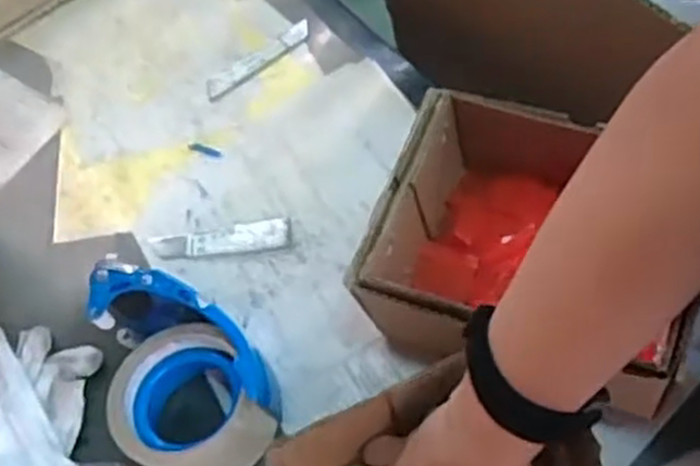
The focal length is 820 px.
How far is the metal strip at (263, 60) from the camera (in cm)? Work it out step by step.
Edges: (206, 93), (308, 28)
Actual size across the line of sight ~ 10.1 cm
Size in pixels = sqrt((308 - 206)**2 + (93 - 28)**2) = 121 px
Distance = focal length * actual size / size in pixels = 820 * 10.1 / 121 = 68.4 cm
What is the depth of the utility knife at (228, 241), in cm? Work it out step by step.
Edges: (154, 253), (291, 232)
Actual size across the line of sight ~ 10.4 cm
Size in pixels = sqrt((291 - 154)**2 + (253 - 232)**2) = 139 px
Distance = focal length * actual size / size in pixels = 820 * 10.4 / 139 = 61.4 cm
